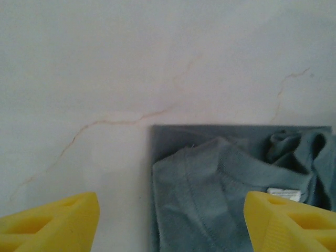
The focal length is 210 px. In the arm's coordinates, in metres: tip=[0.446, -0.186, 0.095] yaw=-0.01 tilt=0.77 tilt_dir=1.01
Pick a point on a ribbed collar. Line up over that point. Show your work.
Ribbed collar: pixel (231, 168)
Spot straight below the gripper: (128, 187)
Error right in the picture ≈ 0.071 m
Error up in the picture ≈ 0.014 m
Picture right, in the arm's axes = (cos(yaw), sin(yaw)) = (cos(-0.01), sin(-0.01)) = (1.000, -0.010)
Picture up, in the arm's axes = (-sin(yaw), cos(yaw)) = (0.010, 1.000)
Move = error right · picture right + error up · picture up = 0.071 · (1.000, -0.010) + 0.014 · (0.010, 1.000) = (0.071, 0.013) m
New position = tip + move = (0.446, -0.186) + (0.071, 0.013) = (0.517, -0.173) m
Distance to move = √(0.071² + 0.013²) = 0.072 m
Lined up already (within 0.02 m)? 0.072 ≥ 0.02, so no
